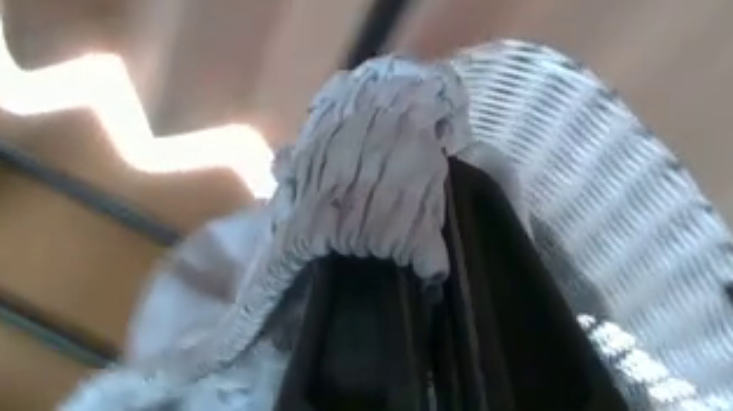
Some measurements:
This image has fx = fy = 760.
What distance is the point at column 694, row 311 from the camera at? About 55.0 centimeters
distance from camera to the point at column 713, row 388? About 55.3 centimeters
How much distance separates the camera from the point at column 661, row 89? About 67.5 centimeters
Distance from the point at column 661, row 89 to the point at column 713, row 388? About 26.9 centimeters
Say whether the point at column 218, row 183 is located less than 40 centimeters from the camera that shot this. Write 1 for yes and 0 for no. 0
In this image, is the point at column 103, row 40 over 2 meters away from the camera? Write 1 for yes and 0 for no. 0
